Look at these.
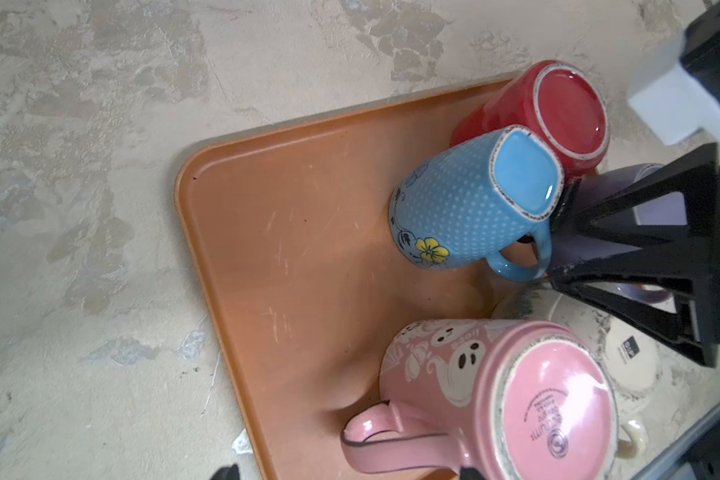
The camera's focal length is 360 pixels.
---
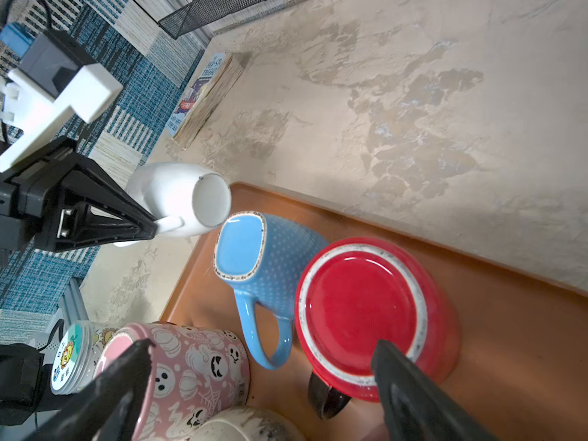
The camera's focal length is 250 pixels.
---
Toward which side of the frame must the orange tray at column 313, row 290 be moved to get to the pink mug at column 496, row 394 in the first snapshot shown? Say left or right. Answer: Right.
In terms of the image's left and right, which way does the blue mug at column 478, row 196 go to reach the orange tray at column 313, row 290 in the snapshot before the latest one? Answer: Left.
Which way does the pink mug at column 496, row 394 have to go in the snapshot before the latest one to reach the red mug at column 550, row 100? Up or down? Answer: Up.
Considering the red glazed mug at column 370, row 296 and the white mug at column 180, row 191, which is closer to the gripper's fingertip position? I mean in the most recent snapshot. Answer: The red glazed mug.
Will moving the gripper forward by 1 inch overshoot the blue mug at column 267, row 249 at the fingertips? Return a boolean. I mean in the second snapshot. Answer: False
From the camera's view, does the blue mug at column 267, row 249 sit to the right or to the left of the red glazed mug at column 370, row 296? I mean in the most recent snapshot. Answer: Left.
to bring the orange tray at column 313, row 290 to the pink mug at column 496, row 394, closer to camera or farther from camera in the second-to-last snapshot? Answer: Closer.
